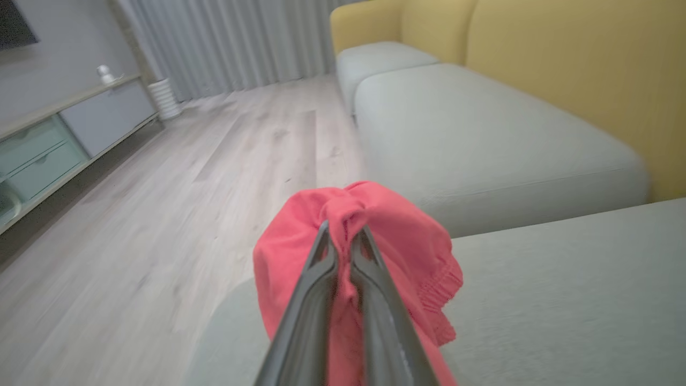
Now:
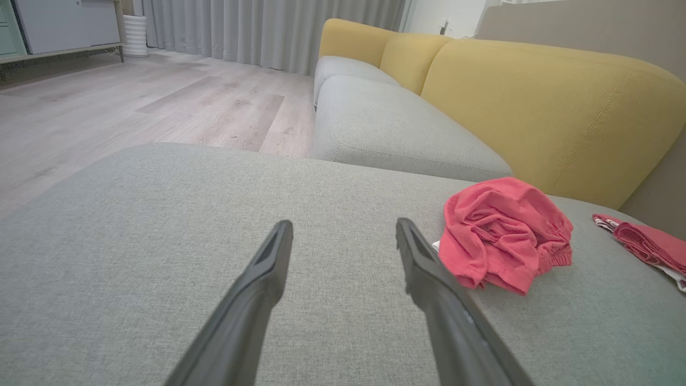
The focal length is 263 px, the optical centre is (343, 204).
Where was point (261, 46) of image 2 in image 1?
[275, 63]
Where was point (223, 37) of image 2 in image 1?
[238, 67]
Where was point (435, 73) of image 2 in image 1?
[480, 36]
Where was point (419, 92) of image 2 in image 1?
[463, 62]
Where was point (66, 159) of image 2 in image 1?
[156, 259]
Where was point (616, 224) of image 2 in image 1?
out of view
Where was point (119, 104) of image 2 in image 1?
[177, 179]
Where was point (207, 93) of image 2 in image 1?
[245, 135]
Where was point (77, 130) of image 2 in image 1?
[154, 221]
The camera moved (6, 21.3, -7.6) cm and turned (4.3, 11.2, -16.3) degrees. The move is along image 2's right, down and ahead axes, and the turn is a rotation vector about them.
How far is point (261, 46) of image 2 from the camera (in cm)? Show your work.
In image 1: (275, 63)
Lens distortion: small
Corrected for the turn = (275, 63) rotated by (-4.3, -11.2, 16.3) degrees = (263, 60)
Shift in y = 60 − 46 = 14 px
Pixels from centre = 60 − 204 = -144 px
Depth = (focal length × move down − pixels from centre × move ahead) ÷ shift = (263 × 21.3 − (-144) × (-7.6)) ÷ 14 = (5601.9 − 1094.4) ÷ 14 = 4507.5 ÷ 14 = 322.0 cm
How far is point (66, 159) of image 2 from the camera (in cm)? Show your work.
In image 1: (156, 259)
Lens distortion: too large to triangulate
Depth ≈ 93.0 cm
